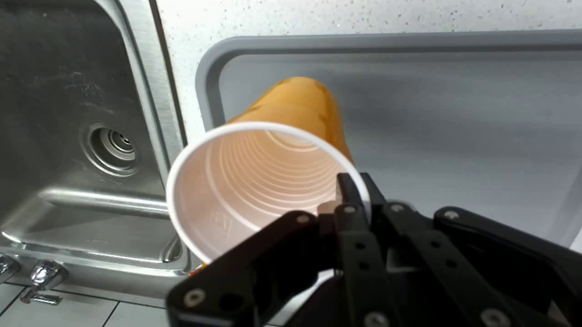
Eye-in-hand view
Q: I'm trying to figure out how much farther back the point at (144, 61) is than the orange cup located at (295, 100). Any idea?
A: 187 millimeters.
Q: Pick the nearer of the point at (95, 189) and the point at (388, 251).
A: The point at (388, 251).
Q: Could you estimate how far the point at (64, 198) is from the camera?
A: 635 millimeters.
